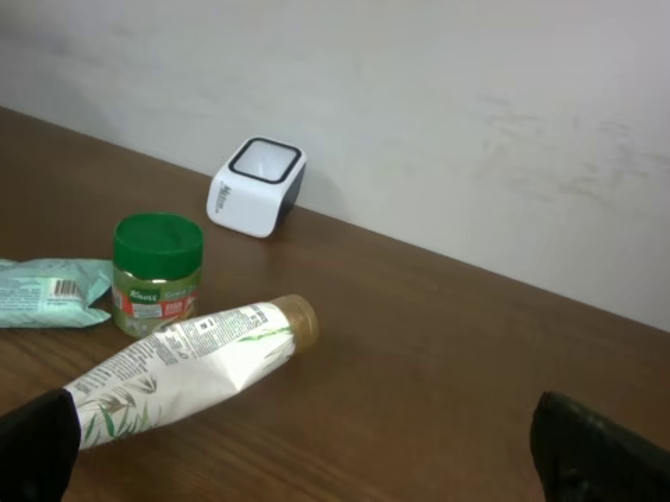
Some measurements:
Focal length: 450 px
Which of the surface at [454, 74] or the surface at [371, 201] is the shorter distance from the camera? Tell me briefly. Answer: Pretty sure it's the surface at [454, 74].
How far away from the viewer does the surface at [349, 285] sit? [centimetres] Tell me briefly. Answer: Maybe 50.3 cm.
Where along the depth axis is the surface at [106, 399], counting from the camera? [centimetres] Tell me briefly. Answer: Around 23.9 cm.
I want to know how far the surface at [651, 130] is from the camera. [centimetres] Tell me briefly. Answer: It's about 51.7 cm away.
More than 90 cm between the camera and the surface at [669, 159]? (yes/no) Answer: No.
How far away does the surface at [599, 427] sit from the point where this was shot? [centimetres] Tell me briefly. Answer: It's 7.9 cm away.
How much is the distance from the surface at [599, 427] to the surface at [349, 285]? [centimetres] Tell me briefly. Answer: That's roughly 42.6 cm.
